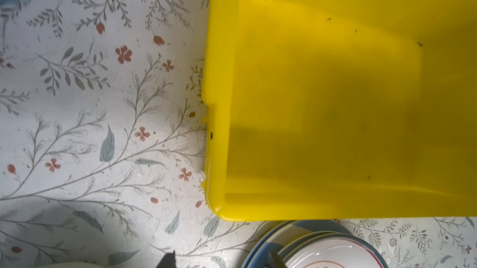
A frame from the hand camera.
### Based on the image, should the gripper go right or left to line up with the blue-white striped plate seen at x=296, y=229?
right

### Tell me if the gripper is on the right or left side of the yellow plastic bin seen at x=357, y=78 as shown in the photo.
left

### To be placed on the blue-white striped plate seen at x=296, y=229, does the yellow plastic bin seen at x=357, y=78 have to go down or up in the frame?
down

